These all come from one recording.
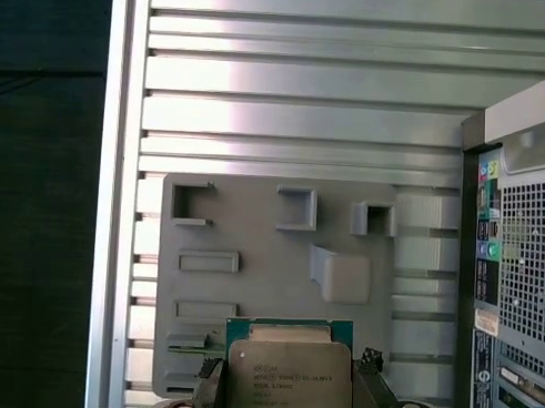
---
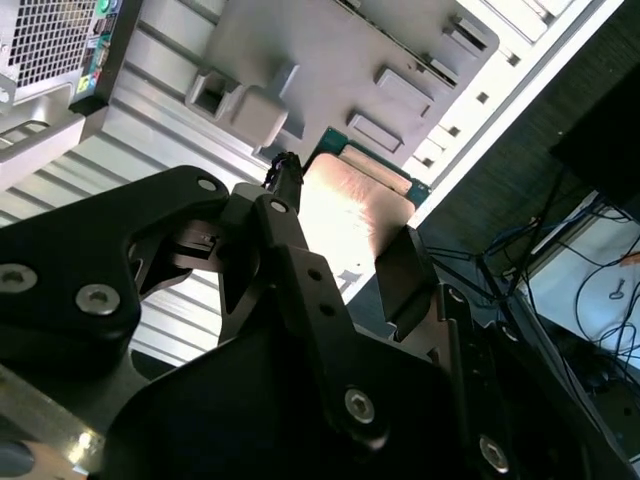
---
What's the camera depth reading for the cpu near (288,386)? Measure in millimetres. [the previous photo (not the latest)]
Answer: 151 millimetres
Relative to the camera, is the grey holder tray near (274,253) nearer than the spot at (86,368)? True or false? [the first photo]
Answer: true
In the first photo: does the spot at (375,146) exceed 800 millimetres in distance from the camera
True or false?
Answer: false
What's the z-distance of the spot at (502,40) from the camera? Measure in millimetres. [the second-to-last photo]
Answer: 429 millimetres
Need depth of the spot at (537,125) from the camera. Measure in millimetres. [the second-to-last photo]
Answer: 301 millimetres
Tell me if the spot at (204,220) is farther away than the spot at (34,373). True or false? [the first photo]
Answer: false
